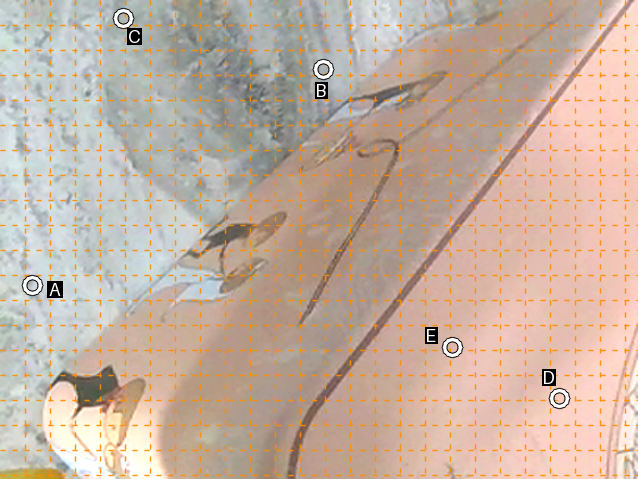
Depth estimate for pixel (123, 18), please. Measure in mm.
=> Maybe 187 mm.
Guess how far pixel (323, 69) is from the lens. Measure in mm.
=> 226 mm or so.
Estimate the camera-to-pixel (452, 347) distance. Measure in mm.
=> It's roughly 131 mm from the lens.
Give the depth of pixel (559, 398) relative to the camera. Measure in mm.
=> It's roughly 151 mm from the lens.
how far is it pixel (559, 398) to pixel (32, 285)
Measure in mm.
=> About 114 mm.
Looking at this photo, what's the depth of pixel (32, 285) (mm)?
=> 172 mm from the camera.
